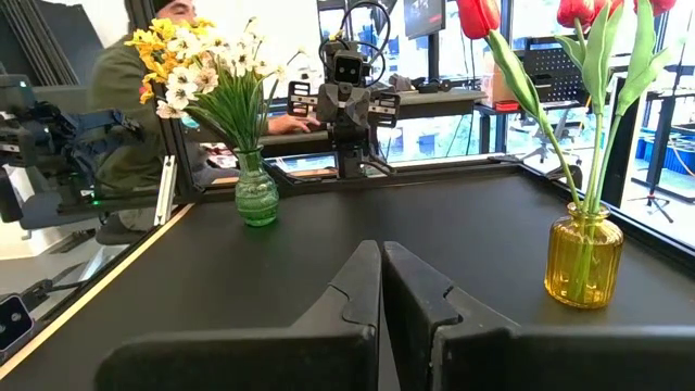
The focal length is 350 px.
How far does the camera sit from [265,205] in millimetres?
596

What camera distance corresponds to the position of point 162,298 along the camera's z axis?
1.391 ft

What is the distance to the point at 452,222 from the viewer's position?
1.830 feet

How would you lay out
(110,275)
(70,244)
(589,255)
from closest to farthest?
1. (589,255)
2. (110,275)
3. (70,244)

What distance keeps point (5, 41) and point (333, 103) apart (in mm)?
2995

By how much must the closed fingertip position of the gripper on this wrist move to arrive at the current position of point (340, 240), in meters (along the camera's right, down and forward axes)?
(-0.031, 0.050, 0.424)

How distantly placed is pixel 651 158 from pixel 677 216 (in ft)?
1.953

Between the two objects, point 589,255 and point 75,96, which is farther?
point 75,96

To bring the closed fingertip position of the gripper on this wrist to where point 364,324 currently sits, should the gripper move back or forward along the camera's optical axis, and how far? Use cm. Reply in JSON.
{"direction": "back", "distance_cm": 4.9}

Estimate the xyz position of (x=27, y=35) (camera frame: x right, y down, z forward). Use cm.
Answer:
(-223.6, -109.4, 240.2)

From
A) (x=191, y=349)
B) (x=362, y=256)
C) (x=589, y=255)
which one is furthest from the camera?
(x=589, y=255)

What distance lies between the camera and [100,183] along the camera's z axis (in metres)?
0.810

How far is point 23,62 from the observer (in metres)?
2.393

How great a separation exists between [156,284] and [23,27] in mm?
3044

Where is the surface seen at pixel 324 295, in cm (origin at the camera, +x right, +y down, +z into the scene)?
(-0.6, 2.0, 7.1)

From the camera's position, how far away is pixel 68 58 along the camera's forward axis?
2.566m

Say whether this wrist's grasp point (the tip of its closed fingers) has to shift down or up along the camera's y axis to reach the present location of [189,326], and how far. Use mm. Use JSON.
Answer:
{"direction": "down", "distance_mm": 119}

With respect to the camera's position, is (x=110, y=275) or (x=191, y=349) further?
(x=110, y=275)

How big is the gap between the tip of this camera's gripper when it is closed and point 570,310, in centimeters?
32.4

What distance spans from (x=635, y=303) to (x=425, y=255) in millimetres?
222

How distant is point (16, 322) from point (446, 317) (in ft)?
1.555

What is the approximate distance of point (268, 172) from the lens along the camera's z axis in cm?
76.0

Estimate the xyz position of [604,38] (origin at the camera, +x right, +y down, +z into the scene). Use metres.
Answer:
(0.239, -0.150, 0.335)

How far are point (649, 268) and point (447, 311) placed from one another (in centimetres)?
46.3

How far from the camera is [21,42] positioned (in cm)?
239.6

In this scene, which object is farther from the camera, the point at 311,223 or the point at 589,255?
the point at 311,223

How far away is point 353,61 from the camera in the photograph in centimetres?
56.4
